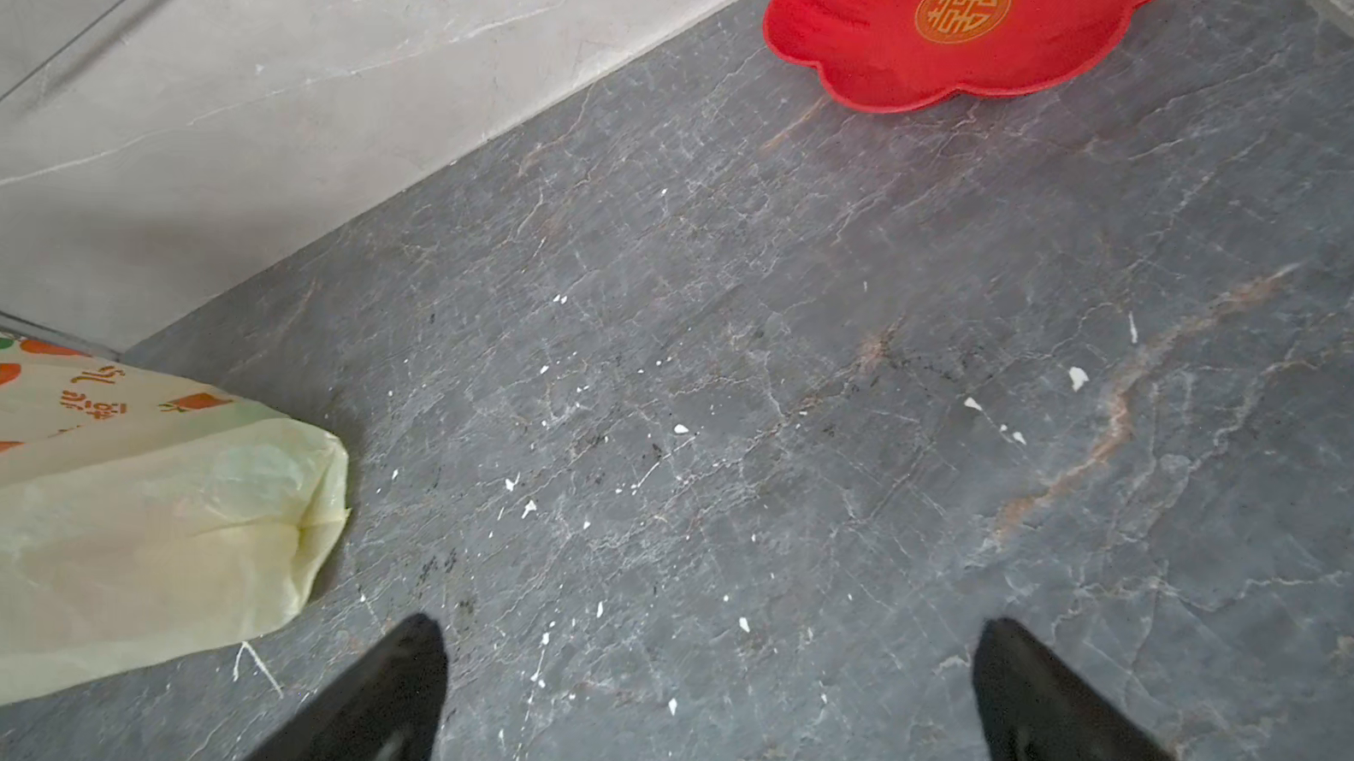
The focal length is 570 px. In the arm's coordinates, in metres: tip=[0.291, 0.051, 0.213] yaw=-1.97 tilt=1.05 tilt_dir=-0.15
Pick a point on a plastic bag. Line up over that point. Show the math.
Plastic bag: at (134, 507)
Spot straight below the gripper: (887, 657)
Error right in the picture ~ -0.405 m
Error up in the picture ~ 0.078 m
Picture right, in the arm's axes = (cos(yaw), sin(yaw)) = (cos(-1.97), sin(-1.97)) = (-0.389, -0.921)
Picture up, in the arm's axes = (-sin(yaw), cos(yaw)) = (0.921, -0.389)
Move = error right * picture right + error up * picture up = -0.405 * (-0.389, -0.921) + 0.078 * (0.921, -0.389) = (0.229, 0.343) m
Target = tip + move = (0.291, 0.051) + (0.229, 0.343) = (0.520, 0.394) m
Distance to move = sqrt(0.229**2 + 0.343**2) = 0.412 m
Lined up before the move (within 0.02 m)? 0.412 >= 0.02, so no
